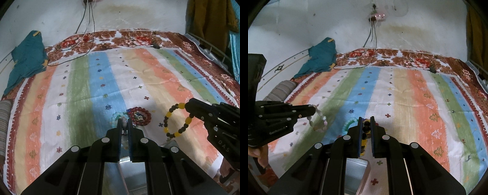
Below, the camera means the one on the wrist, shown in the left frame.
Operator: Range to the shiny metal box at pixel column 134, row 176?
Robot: ~185 millimeters
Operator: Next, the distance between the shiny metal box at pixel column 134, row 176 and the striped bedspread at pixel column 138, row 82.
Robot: ~350 millimeters
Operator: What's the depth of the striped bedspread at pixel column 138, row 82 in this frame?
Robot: ~411 millimeters
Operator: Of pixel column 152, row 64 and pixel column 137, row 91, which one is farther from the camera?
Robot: pixel column 152, row 64
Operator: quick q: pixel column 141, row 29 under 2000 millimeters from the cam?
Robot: yes
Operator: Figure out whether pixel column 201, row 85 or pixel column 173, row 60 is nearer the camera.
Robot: pixel column 201, row 85
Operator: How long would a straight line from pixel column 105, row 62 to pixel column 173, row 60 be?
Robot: ~468 millimeters
